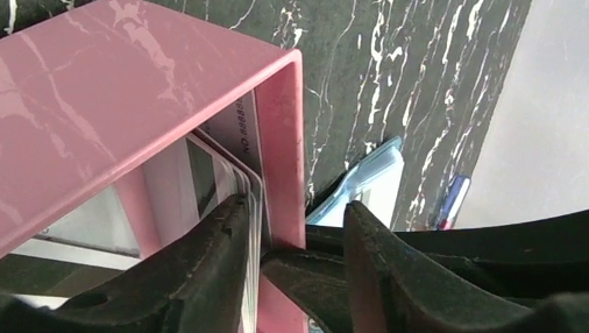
Of point x=5, y=43 and point x=506, y=1, the camera is farther from point x=506, y=1.
Of point x=483, y=90 and point x=414, y=137, the camera is farther from point x=483, y=90.
Of point x=428, y=248 and point x=378, y=69, the camera is farther from point x=378, y=69.
The vector from point x=414, y=137 to point x=378, y=69 has a length of one hundred thirty-nine millimetres.
